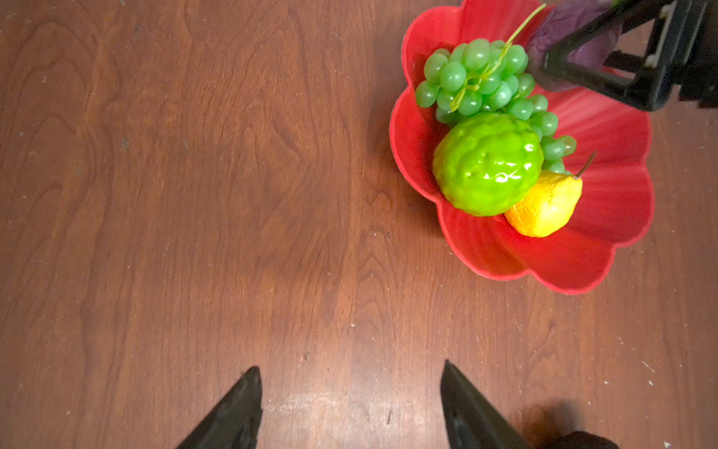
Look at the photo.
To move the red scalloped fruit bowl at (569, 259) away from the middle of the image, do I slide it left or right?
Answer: right
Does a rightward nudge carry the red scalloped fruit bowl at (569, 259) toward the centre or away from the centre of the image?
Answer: away from the centre
